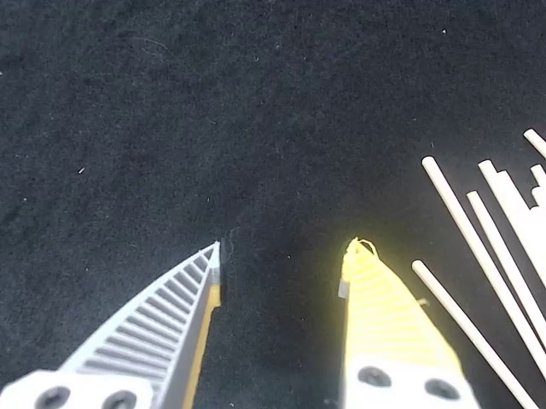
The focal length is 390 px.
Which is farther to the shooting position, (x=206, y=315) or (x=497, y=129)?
(x=497, y=129)

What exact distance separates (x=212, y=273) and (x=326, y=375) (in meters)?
0.095

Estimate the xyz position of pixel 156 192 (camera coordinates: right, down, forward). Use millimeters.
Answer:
(-48, -3, 173)

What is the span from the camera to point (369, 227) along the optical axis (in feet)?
0.600

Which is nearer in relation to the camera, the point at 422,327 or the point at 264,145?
the point at 422,327

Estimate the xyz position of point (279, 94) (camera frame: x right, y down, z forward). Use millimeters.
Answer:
(8, -49, 182)

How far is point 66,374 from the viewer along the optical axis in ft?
0.222

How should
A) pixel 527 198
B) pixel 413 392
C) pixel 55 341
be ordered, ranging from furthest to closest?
pixel 527 198, pixel 55 341, pixel 413 392

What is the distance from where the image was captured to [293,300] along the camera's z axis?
176 mm

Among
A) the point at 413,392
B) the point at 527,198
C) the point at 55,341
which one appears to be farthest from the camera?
the point at 527,198

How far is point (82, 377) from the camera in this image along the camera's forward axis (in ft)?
0.218

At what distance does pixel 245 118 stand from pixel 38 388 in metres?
0.138

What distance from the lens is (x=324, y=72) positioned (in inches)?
7.32

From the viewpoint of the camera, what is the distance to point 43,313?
16.4 cm

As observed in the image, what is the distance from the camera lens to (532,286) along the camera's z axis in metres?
0.191

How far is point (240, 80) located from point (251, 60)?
0.037 feet

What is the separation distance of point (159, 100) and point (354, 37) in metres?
0.098

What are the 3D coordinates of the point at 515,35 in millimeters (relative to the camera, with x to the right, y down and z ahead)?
(130, -85, 200)

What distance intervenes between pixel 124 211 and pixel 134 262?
2.3 centimetres

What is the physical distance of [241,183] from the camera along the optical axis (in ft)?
0.581

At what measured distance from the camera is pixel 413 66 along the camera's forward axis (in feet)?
0.630

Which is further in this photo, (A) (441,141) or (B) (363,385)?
(A) (441,141)

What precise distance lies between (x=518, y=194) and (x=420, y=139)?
0.056 m
